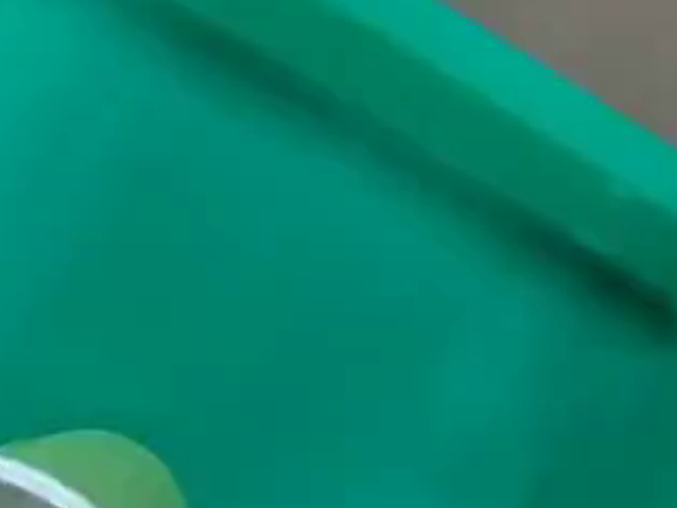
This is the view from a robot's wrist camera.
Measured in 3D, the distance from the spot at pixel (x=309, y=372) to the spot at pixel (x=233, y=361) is 2.1 cm.
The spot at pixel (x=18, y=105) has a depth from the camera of 21.5 cm.
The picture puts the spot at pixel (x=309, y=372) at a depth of 23.2 cm.
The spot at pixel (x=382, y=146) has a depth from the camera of 23.6 cm.
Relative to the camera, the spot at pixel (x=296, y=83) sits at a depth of 23.0 cm.
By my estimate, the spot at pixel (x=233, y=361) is 22.7 cm from the camera.
